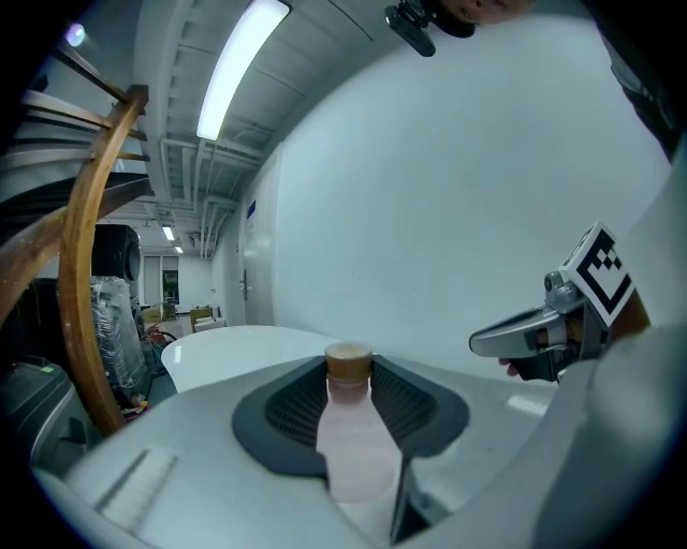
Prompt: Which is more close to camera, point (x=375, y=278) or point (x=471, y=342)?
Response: point (x=471, y=342)

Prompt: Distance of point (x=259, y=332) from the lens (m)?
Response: 0.695 m

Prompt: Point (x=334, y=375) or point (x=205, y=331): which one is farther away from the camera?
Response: point (x=205, y=331)

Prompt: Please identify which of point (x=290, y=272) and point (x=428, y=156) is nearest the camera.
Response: point (x=428, y=156)

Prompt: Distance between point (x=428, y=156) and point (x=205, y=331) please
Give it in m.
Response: 1.164 m

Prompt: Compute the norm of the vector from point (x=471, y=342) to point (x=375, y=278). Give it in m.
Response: 0.364 m

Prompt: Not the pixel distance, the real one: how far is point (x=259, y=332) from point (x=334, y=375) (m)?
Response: 0.757 m

